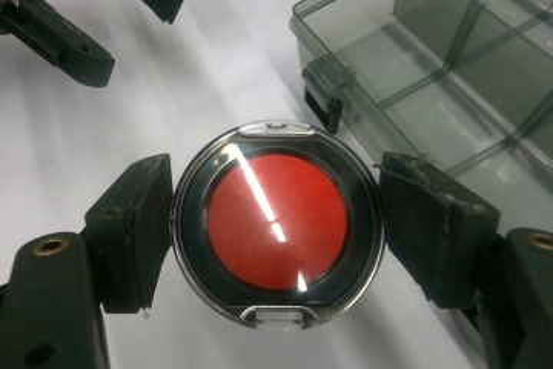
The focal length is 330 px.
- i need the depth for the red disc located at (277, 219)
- The depth is 89 millimetres.
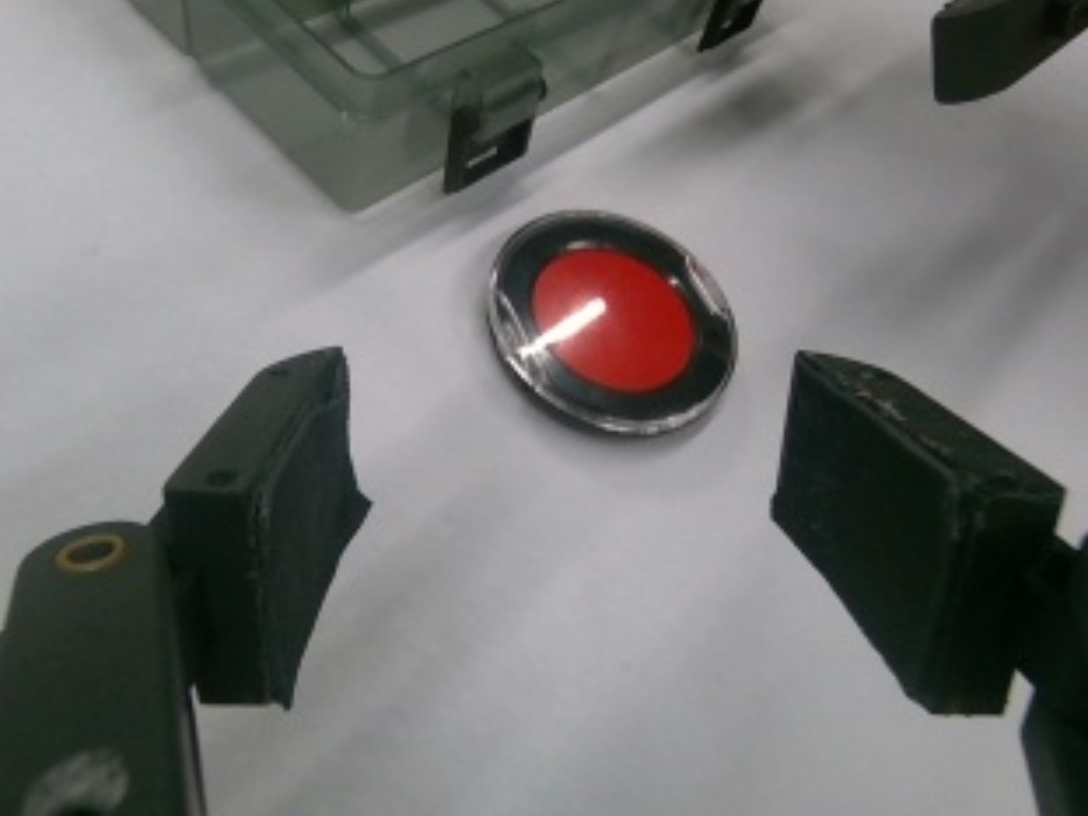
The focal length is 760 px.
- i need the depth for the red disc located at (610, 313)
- The depth is 179 millimetres.
